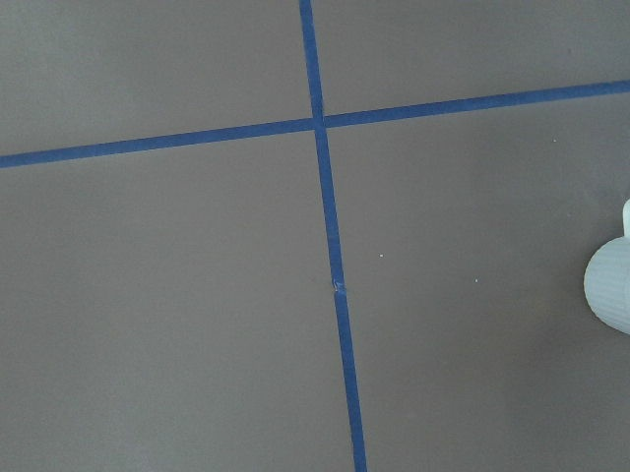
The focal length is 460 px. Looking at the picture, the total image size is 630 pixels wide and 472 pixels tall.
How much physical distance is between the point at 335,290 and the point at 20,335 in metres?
0.27

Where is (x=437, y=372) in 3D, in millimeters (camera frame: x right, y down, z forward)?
(100, 109, 374)

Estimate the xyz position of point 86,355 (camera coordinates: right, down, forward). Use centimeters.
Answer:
(-19.2, 9.8, 38.4)

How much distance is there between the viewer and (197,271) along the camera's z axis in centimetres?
37.9

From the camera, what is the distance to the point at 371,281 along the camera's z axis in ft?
1.23

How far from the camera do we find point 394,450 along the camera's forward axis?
37.6 cm

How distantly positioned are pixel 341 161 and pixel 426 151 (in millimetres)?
70

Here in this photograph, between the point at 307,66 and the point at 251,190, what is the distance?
0.364 ft

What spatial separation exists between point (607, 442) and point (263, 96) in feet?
1.30

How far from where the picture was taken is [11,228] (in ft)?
1.26

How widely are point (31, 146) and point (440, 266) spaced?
0.35 metres

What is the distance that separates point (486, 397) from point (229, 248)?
0.798 ft

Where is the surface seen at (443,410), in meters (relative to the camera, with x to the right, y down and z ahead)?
(0.105, 0.141, 0.374)

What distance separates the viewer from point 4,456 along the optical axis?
0.39 meters

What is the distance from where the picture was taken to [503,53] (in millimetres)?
368

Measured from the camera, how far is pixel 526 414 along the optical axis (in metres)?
0.37

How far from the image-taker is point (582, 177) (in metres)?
0.37

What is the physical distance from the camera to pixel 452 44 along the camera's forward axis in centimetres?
36.9
